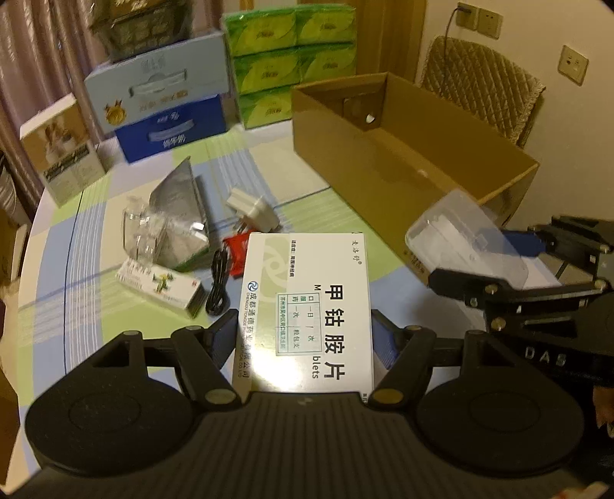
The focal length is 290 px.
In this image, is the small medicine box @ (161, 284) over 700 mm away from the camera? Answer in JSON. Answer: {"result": false}
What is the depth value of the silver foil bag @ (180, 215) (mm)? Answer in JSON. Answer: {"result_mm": 339}
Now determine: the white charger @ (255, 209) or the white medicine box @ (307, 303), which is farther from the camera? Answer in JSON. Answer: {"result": "white charger"}
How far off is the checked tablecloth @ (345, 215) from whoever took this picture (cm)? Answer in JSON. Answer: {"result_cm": 40.1}
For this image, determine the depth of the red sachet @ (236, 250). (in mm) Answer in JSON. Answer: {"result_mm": 342}
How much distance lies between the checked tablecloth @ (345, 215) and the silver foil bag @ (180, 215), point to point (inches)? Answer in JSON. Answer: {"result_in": 8.8}
